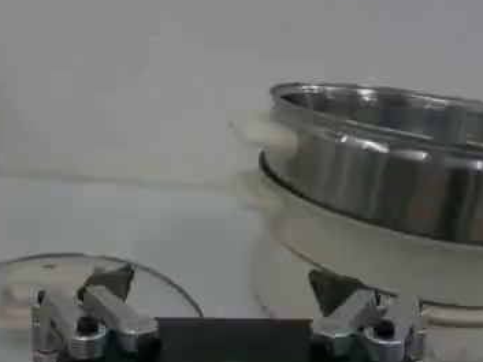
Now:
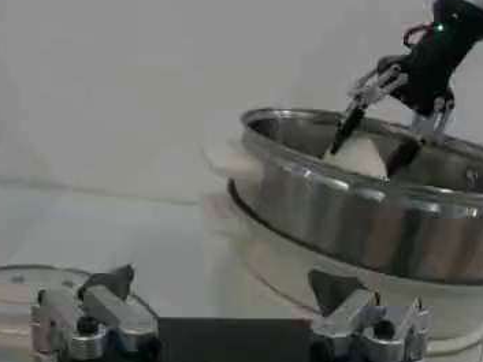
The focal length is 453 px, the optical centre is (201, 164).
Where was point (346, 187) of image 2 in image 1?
[385, 149]
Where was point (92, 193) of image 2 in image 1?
[116, 182]
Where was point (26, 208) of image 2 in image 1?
[51, 199]
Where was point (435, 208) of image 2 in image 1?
out of view
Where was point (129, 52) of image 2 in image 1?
[146, 37]
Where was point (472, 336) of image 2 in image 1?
out of view
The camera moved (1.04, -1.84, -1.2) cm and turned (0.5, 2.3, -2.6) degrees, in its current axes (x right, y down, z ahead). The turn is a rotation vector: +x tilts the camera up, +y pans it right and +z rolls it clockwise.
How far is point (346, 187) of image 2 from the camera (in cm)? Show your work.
In image 1: (385, 149)
Lens distortion: small
Without the rotation = (385, 149) rotated by (-0.5, -2.3, 2.6) degrees = (365, 161)
Disparity in y = 161 - 187 = -26 px
Pixels from centre = 161 - 164 = -3 px
Depth = (focal length * move down - pixels from centre * move ahead) / disparity = (453 * (-1.84) - (-3) * (-1.2)) / (-26) = (-833.52 - 3.6) / (-26) = -837.12 / (-26) = 32.2 cm
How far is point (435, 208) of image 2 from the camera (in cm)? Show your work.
In image 1: out of view, so can't triangulate
Depth by eye: about 31.5 cm
